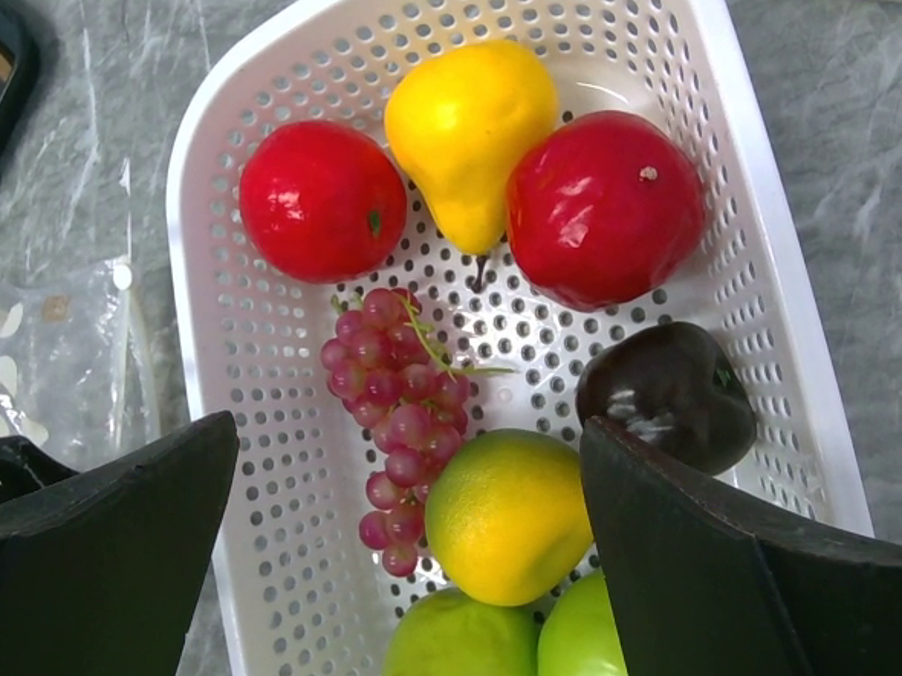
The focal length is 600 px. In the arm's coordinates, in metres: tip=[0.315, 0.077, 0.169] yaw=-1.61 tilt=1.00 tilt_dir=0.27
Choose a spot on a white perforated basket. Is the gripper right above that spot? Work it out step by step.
White perforated basket: at (312, 609)
Going straight down, the gripper lands at: (552, 409)
Error right in the picture ≈ -0.107 m
Error up in the picture ≈ -0.098 m
Picture right, in the arm's axes = (cos(yaw), sin(yaw)) = (cos(-1.61), sin(-1.61)) = (-0.039, -0.999)
Picture up, in the arm's axes = (-sin(yaw), cos(yaw)) = (0.999, -0.039)
Move = error right × picture right + error up × picture up = -0.107 × (-0.039, -0.999) + (-0.098) × (0.999, -0.039) = (-0.094, 0.111) m
New position = tip + move = (0.315, 0.077) + (-0.094, 0.111) = (0.221, 0.188) m
Length of the move = √((-0.094)² + 0.111²) = 0.145 m
Lined up (within 0.02 m)? 0.145 ≥ 0.02, so no
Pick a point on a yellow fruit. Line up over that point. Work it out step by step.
Yellow fruit: at (509, 533)
Going straight down, the gripper lands at: (552, 409)
Error right in the picture ≈ 0.000 m
Error up in the picture ≈ -0.044 m
Picture right, in the arm's axes = (cos(yaw), sin(yaw)) = (cos(-1.61), sin(-1.61)) = (-0.039, -0.999)
Picture up, in the arm's axes = (-sin(yaw), cos(yaw)) = (0.999, -0.039)
Move = error right × picture right + error up × picture up = 0.000 × (-0.039, -0.999) + (-0.044) × (0.999, -0.039) = (-0.044, 0.002) m
New position = tip + move = (0.315, 0.077) + (-0.044, 0.002) = (0.271, 0.079) m
Length of the move = √((-0.044)² + 0.002²) = 0.044 m
Already lined up (within 0.02 m)? 0.044 ≥ 0.02, so no
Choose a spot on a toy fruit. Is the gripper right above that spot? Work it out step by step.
Toy fruit: at (323, 196)
Going straight down, the gripper lands at: (552, 409)
Error right in the picture ≈ -0.084 m
Error up in the picture ≈ 0.094 m
Picture right, in the arm's axes = (cos(yaw), sin(yaw)) = (cos(-1.61), sin(-1.61)) = (-0.039, -0.999)
Picture up, in the arm's axes = (-sin(yaw), cos(yaw)) = (0.999, -0.039)
Move = error right × picture right + error up × picture up = -0.084 × (-0.039, -0.999) + 0.094 × (0.999, -0.039) = (0.097, 0.080) m
New position = tip + move = (0.315, 0.077) + (0.097, 0.080) = (0.412, 0.157) m
Length of the move = √(0.097² + 0.080²) = 0.126 m
Lined up (within 0.02 m)? 0.126 ≥ 0.02, so no
